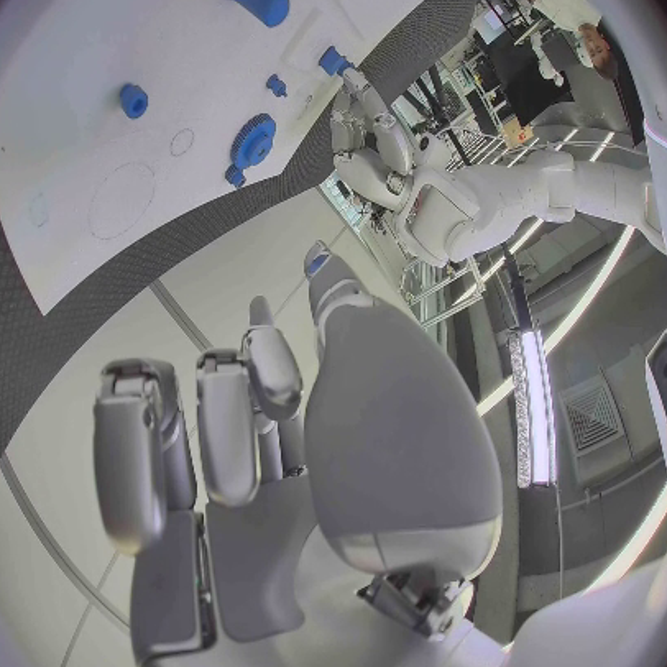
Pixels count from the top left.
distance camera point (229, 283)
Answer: Somewhere near 988 mm.
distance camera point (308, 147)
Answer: Somewhere near 384 mm.
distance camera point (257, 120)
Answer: Somewhere near 194 mm.
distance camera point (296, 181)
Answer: Somewhere near 519 mm.
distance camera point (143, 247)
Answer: Somewhere near 193 mm.
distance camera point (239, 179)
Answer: Somewhere near 241 mm.
